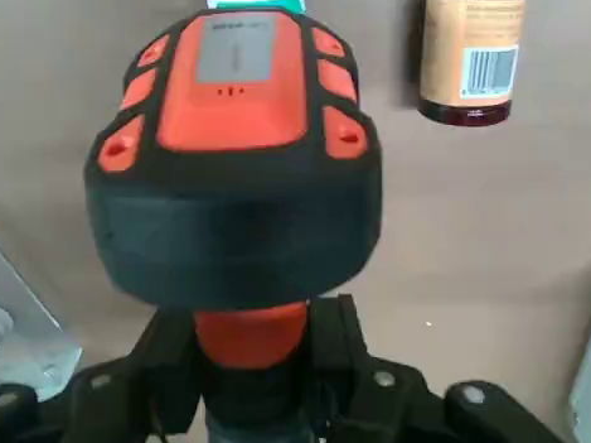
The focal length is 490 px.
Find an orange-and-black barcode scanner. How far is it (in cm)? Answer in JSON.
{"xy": [233, 169], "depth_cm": 7.8}
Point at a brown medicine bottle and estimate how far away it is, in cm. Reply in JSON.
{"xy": [475, 1], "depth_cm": 20.3}
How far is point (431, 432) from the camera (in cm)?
9.3
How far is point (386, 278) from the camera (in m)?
0.323
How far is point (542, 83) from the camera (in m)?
0.260
